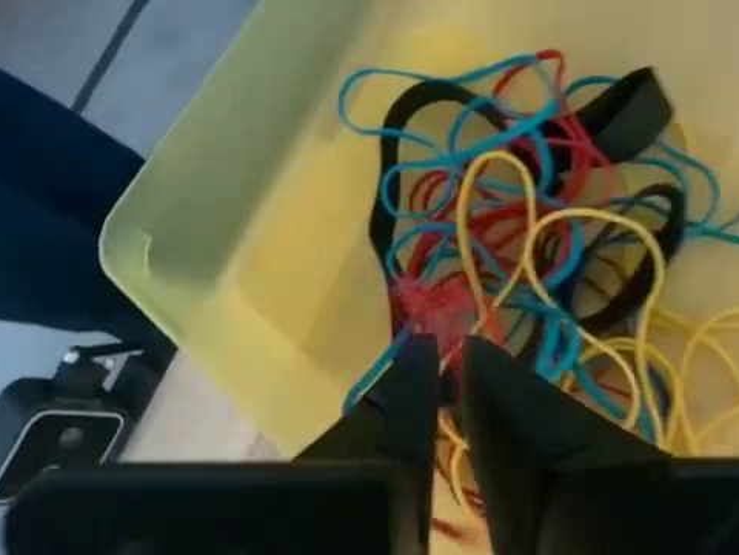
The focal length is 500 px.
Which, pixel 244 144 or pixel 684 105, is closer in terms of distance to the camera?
pixel 684 105

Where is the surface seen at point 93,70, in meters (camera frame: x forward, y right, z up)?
(1.814, -0.959, 0.723)

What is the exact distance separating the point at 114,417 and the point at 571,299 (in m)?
0.213

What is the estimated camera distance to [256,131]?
0.796 feet

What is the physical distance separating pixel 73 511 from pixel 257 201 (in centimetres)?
23.6

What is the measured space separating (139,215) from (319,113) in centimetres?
10.3

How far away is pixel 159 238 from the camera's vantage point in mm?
225

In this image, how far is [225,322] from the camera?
0.829ft

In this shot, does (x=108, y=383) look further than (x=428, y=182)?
Yes

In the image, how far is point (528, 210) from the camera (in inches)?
6.80

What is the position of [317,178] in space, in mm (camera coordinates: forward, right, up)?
(253, -25, 50)

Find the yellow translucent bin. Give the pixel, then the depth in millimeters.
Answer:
(213, 264), 261 millimeters

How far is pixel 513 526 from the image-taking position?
0.069 metres

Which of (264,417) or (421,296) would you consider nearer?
(421,296)

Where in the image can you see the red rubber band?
(425,302)

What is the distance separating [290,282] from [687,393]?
17.2 centimetres

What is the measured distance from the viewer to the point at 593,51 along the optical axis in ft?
0.685

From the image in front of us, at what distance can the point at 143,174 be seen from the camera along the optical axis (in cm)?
20.9

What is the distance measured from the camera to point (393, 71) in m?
0.246
